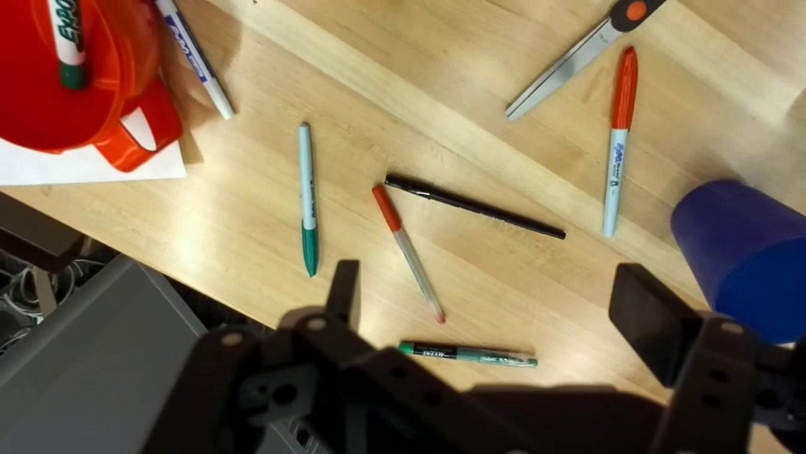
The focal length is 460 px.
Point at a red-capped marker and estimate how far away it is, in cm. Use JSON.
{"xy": [628, 73], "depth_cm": 30.1}
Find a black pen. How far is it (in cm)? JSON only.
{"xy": [398, 181], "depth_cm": 36.1}
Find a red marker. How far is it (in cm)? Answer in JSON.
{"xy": [387, 209], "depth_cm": 37.3}
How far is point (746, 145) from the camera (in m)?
0.323
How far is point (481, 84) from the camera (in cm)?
32.5
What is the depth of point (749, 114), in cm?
31.3
